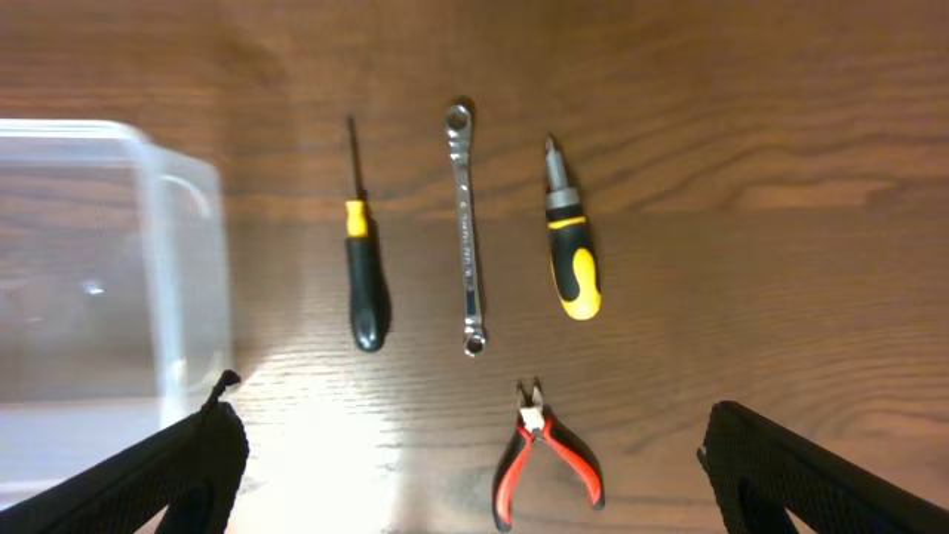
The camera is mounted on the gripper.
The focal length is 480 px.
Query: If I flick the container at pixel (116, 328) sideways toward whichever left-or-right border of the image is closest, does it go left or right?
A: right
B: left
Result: B
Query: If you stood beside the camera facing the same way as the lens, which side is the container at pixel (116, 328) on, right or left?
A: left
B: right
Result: A
